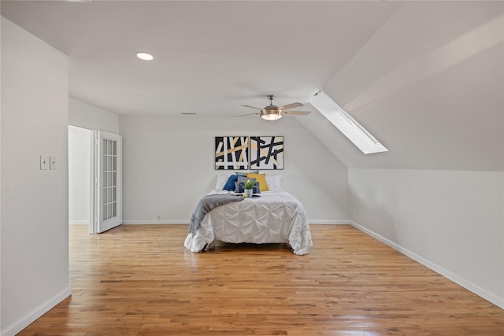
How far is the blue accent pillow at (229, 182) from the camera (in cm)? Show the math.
Edge pixels: (233, 174), (229, 191)
True size ≈ 33.5 cm
Size in pixels = sqrt((233 - 229)^2 + (191 - 174)^2) = 17 px
Focal length ≈ 270 px
Depth = focal length * true size / size in pixels = 270 * 33.5 / 17 = 532.1 cm
